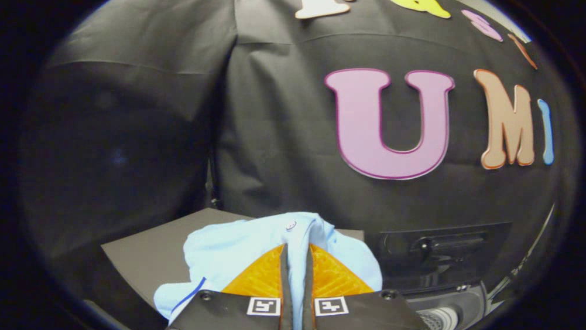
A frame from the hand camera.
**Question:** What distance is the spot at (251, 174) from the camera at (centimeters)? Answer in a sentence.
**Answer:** Its depth is about 46.7cm.

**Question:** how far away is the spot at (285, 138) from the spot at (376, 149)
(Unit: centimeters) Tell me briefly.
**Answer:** Roughly 20.9cm in a straight line.

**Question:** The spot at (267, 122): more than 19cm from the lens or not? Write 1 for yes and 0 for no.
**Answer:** 1

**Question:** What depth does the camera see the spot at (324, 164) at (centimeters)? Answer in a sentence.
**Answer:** It's roughly 43.0cm from the lens.

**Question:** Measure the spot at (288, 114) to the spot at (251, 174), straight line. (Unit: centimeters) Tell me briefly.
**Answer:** Roughly 18.9cm in a straight line.

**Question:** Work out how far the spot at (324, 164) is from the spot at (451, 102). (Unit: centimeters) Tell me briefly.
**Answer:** About 35.0cm apart.

